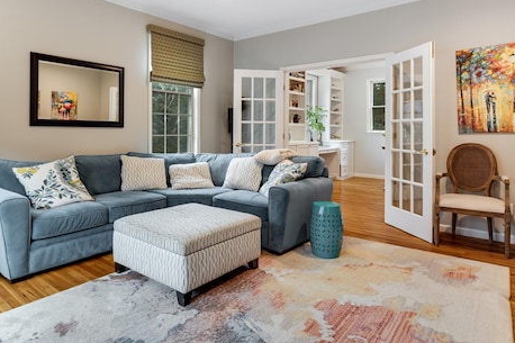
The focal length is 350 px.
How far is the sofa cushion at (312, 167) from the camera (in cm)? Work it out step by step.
Opposite edges: (292, 161), (324, 161)
Actual span ≈ 32.2 cm
Span in the image = 324 - 292 = 32 px
Distance from the camera = focal length · actual span / span in the image = 350 · 32.2 / 32 = 352.2 cm
